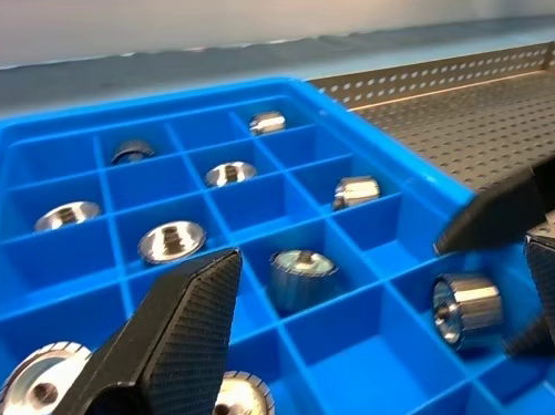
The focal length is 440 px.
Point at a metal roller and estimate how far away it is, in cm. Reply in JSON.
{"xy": [468, 312], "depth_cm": 18.5}
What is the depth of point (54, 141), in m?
0.28
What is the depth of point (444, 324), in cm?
20.2
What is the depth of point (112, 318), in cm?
19.3
